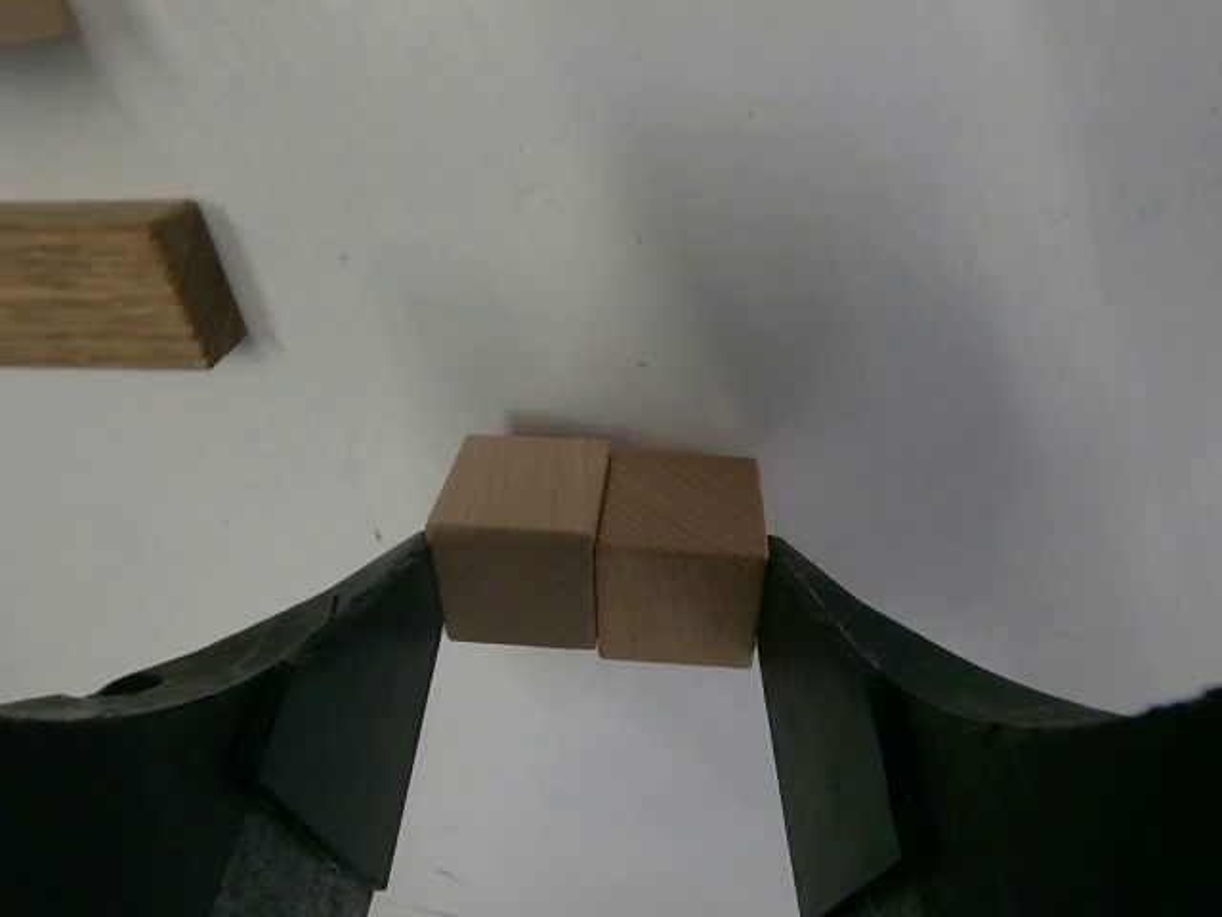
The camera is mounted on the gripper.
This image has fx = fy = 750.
Is the oak block located at (680,533)'s center x pixel coordinate less than the wood block located at (107,285)'s?
[a] yes
[b] no
-> b
Is the wood block located at (107,285)'s center x pixel coordinate less than the oak block located at (680,533)'s?
[a] yes
[b] no
-> a
